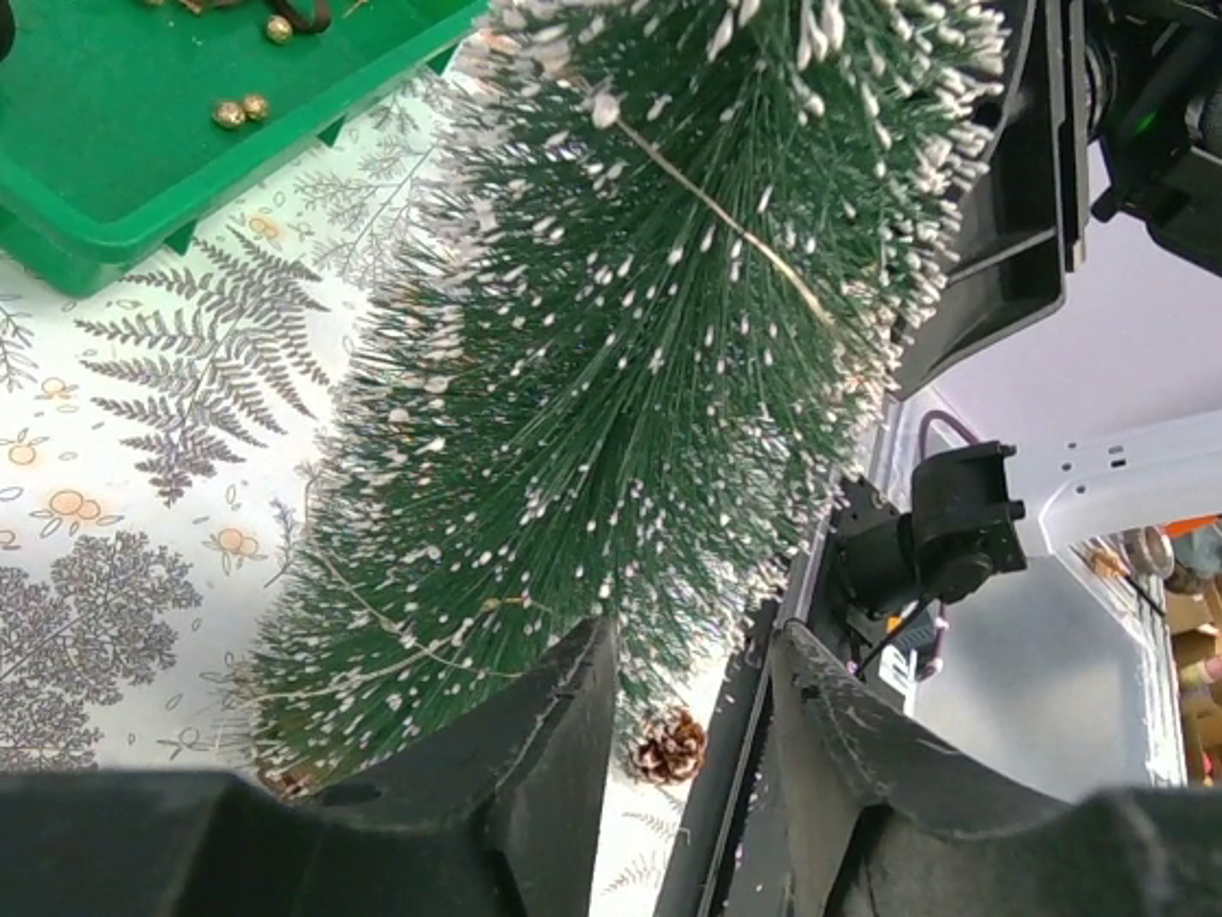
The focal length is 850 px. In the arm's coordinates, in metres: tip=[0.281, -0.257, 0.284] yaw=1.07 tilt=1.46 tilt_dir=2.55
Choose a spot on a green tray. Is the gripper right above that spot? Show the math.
Green tray: at (118, 158)
Where the gripper would land: (252, 868)
Error right in the image ≈ -0.148 m
Error up in the image ≈ 0.300 m
Image right, in the arm's axes = (cos(yaw), sin(yaw)) = (cos(1.07), sin(1.07)) = (0.480, 0.877)
Image up, in the arm's axes = (-sin(yaw), cos(yaw)) = (-0.877, 0.480)
Move = error right × image right + error up × image up = -0.148 × (0.480, 0.877) + 0.300 × (-0.877, 0.480) = (-0.334, 0.014) m
New position = tip + move = (0.281, -0.257) + (-0.334, 0.014) = (-0.053, -0.243) m
Distance to move = √((-0.334)² + 0.014²) = 0.334 m
Lined up (within 0.02 m)? 0.334 ≥ 0.02, so no
